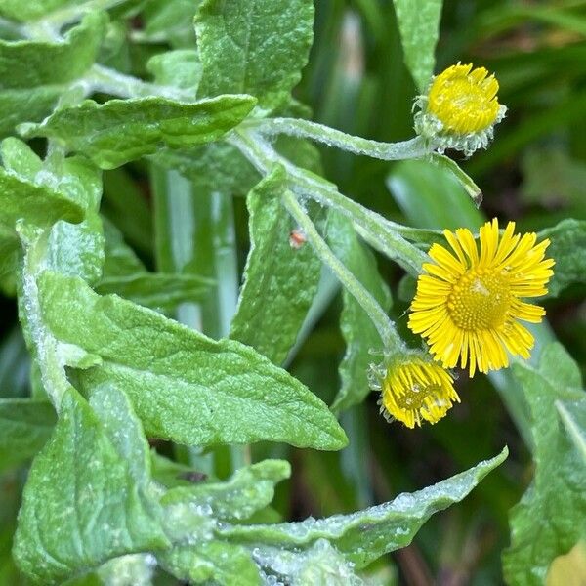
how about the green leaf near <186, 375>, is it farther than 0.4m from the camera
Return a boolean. False
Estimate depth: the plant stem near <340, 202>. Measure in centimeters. 20.8
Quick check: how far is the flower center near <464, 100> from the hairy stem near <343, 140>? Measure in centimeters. 2.2
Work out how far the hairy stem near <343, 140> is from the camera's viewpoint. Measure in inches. 8.0
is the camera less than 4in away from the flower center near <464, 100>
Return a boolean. False
